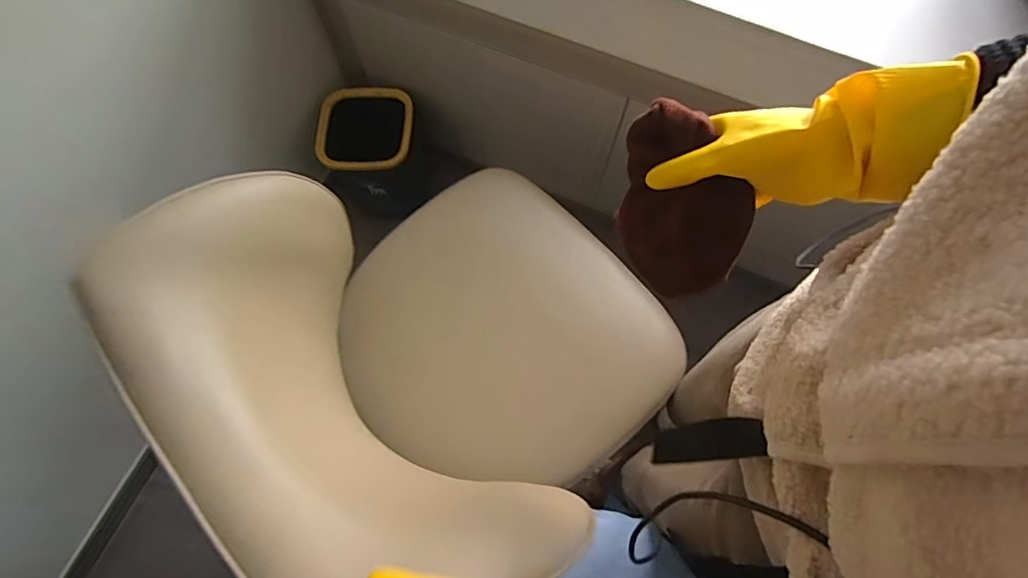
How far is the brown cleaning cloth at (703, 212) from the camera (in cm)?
42.7
